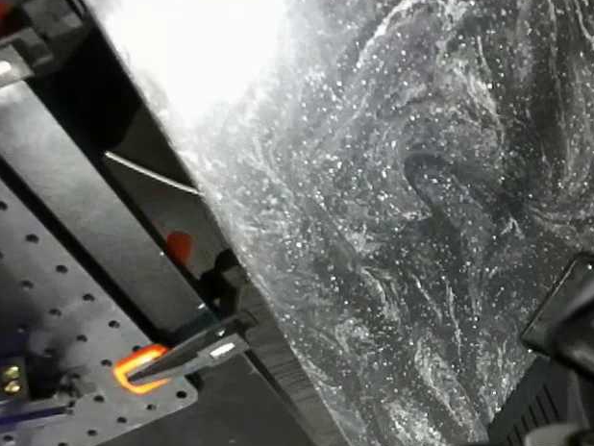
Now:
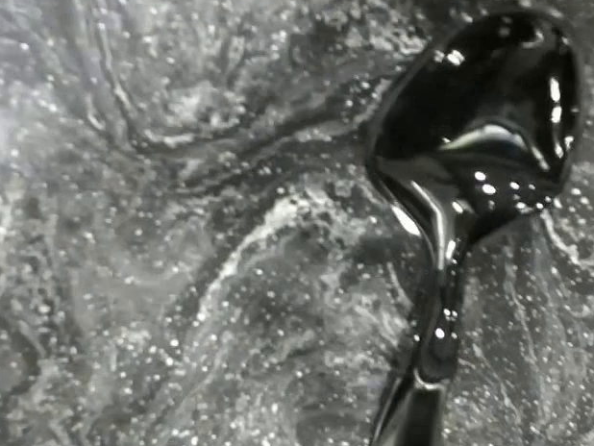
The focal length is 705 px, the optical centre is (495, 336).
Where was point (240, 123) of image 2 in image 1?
out of view
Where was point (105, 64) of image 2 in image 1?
out of view
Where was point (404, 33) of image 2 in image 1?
out of view
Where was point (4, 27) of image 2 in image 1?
out of view
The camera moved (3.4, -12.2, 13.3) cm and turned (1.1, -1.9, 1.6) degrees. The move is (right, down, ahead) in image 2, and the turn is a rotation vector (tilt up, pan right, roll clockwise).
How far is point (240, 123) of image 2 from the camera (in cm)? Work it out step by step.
Same point in image 1: out of view, so can't triangulate
Depth ≈ 19.7 cm
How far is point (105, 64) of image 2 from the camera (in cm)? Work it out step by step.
Same point in image 1: out of view, so can't triangulate
Depth ≈ 18.2 cm
